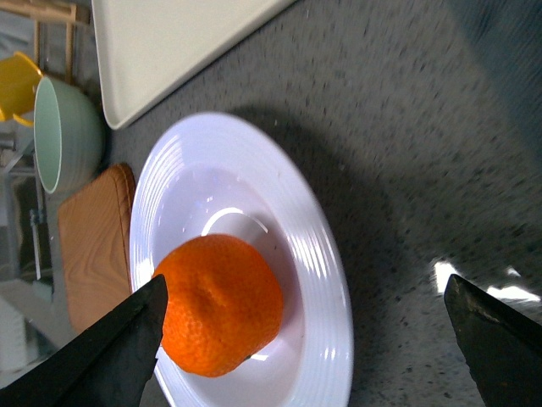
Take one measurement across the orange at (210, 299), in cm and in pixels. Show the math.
True size ~ 6.9 cm
Edge pixels: (174, 251), (251, 354)
Size in the image = sqrt((251 - 174)**2 + (354 - 251)**2) = 129 px
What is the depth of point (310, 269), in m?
0.16
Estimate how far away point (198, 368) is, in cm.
16.3
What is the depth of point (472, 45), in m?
0.12
